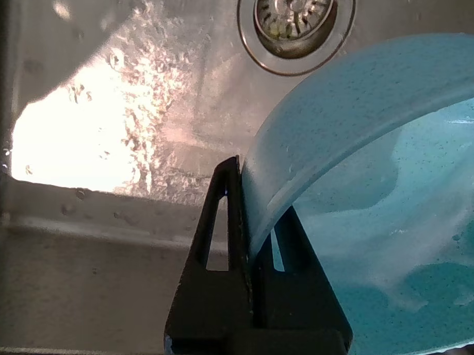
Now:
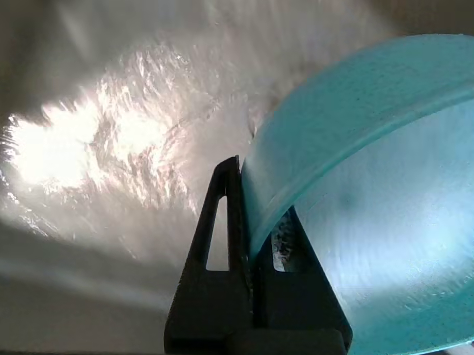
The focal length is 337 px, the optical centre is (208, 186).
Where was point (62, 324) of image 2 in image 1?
[92, 271]
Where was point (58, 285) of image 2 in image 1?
[85, 239]
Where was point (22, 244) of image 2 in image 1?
[44, 204]
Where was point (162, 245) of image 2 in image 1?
[176, 185]
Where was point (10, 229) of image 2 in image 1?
[30, 190]
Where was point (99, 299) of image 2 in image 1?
[127, 248]
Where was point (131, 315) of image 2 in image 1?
[160, 259]
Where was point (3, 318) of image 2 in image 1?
[36, 269]
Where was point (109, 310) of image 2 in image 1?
[137, 256]
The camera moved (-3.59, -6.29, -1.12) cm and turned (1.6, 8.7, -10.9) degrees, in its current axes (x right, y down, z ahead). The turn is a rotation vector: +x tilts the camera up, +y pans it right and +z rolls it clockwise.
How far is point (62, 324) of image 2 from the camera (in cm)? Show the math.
Same point in image 1: (92, 271)
Lens distortion: small
Corrected for the turn = (92, 271) rotated by (-1.6, -8.7, 10.9) degrees = (14, 257)
Disparity in y = 257 − 324 = -67 px
Pixels from centre = 257 − 186 = 71 px
Depth = (focal length × move down − pixels from centre × move ahead) ÷ disparity = (337 × (-6.29) − 71 × (-1.12)) ÷ (-67) = (-2119.73 − (-79.52)) ÷ (-67) = -2040.21 ÷ (-67) = 30.5 cm
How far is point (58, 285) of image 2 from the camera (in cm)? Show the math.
Same point in image 1: (85, 239)
Lens distortion: small
Corrected for the turn = (85, 239) rotated by (-1.6, -8.7, 10.9) degrees = (13, 222)
Disparity in y = 222 − 285 = -63 px
Pixels from centre = 222 − 186 = 36 px
Depth = (focal length × move down − pixels from centre × move ahead) ÷ disparity = (337 × (-6.29) − 36 × (-1.12)) ÷ (-63) = (-2119.73 − (-40.32)) ÷ (-63) = -2079.41 ÷ (-63) = 33.0 cm
